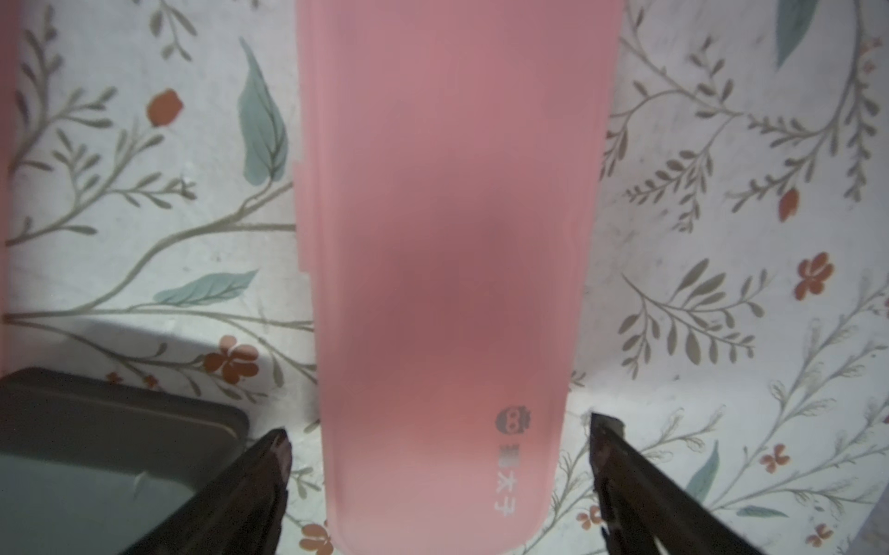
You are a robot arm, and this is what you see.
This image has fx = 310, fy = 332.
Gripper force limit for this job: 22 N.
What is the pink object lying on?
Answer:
a floral-patterned cloth
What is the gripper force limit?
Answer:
The gripper force limit is 22 N.
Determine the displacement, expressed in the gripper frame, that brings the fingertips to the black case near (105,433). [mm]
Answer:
91 millimetres left, then 14 millimetres up, then 7 millimetres back.
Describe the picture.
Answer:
A long pink case with a small dark logo lies on a white floral-patterned surface between two dark gripper fingers, with a dark box-like object at the lower left.
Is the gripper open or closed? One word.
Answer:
Open
